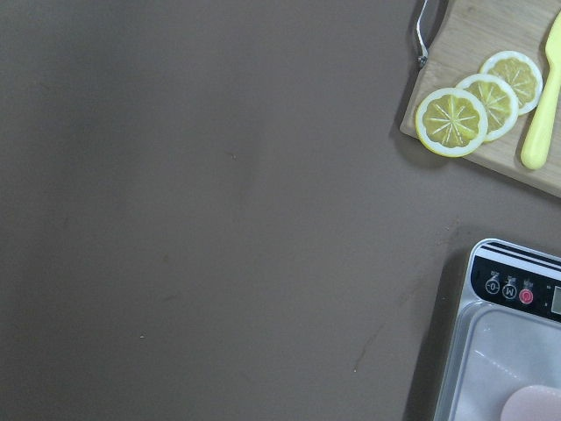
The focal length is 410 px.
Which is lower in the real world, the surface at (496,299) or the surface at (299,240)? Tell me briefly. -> The surface at (299,240) is lower.
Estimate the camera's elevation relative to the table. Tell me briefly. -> It's 332 millimeters up.
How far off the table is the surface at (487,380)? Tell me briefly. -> It's 35 millimeters up.
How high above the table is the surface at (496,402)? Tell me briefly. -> It's 35 millimeters up.
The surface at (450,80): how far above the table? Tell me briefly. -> Its height is 16 millimeters.
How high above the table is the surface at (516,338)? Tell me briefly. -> Its height is 34 millimeters.
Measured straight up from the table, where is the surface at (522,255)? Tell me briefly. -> It's 18 millimeters up.
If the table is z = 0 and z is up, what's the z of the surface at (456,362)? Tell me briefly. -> Its height is 32 millimeters.
